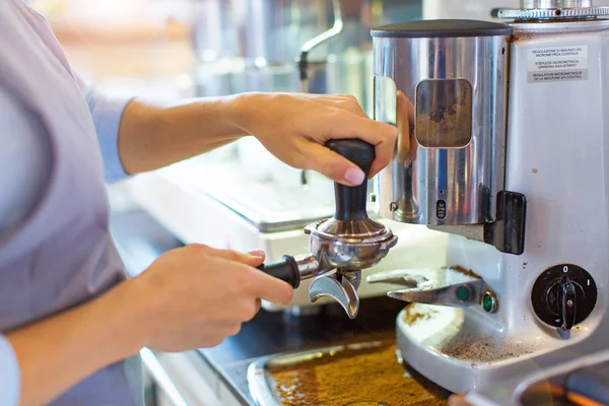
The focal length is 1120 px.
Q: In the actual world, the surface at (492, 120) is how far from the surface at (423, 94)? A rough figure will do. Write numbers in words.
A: seven centimetres
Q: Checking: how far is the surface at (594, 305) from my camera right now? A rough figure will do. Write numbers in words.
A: one hundred seven centimetres
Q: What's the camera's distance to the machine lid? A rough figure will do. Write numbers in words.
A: one hundred two centimetres
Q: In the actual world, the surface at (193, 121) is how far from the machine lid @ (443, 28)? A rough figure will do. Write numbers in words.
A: twenty-eight centimetres
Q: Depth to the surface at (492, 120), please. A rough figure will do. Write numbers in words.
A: one hundred four centimetres
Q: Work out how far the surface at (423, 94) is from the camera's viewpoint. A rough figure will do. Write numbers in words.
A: one hundred four centimetres
